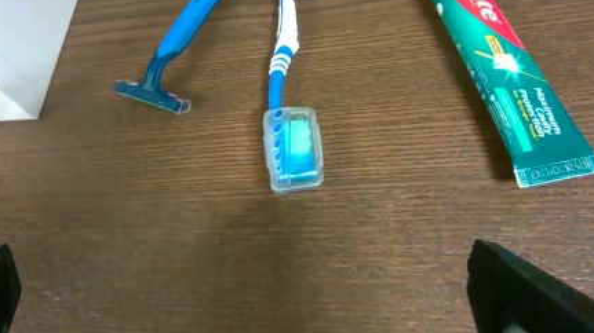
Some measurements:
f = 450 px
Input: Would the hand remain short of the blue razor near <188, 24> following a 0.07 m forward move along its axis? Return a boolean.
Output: True
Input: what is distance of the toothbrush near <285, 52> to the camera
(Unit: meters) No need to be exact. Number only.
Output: 0.22
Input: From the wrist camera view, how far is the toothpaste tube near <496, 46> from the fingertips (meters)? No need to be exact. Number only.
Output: 0.16
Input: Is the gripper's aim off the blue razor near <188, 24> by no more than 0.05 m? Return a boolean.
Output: True
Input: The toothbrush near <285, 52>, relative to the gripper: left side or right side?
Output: right
